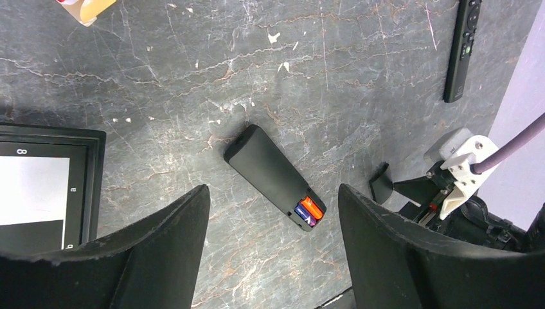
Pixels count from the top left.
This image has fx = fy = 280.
Prompt: which way to nudge the arm for the orange battery located at column 307, row 203, left or right
Answer in JSON.
Response: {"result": "right"}

Prompt: Is the gripper more to the left than the black remote control located at column 464, row 17 is? Answer in JSON.
Response: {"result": true}

Prompt: Estimate the camera's range to the orange battery located at column 307, row 203. I need it in mm. Answer in JSON.
Response: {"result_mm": 285}

